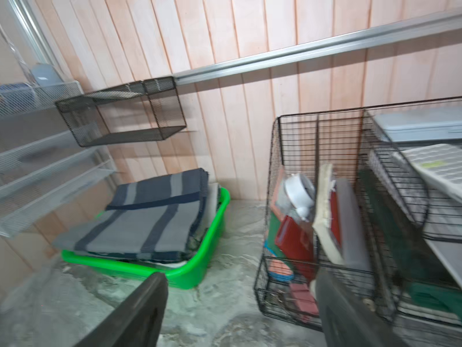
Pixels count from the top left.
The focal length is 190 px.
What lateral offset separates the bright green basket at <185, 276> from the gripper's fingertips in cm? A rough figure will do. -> 12 centimeters left
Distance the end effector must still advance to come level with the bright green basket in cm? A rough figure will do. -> about 19 centimeters
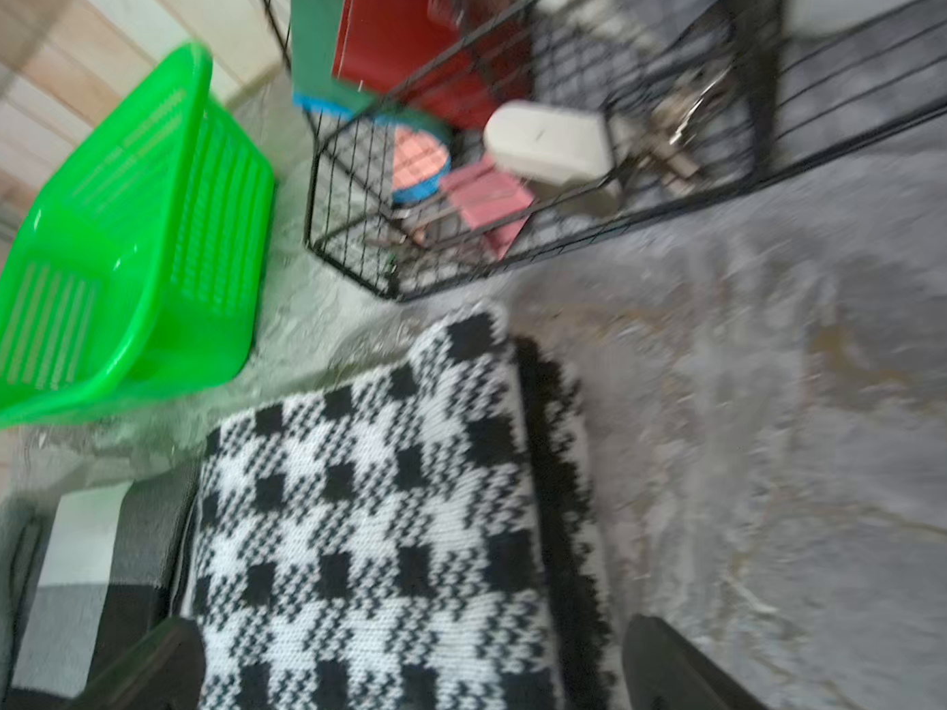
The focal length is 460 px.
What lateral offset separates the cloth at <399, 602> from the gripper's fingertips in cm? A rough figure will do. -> 1 centimeter left
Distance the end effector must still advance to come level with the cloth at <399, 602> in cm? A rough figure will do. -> about 6 centimeters
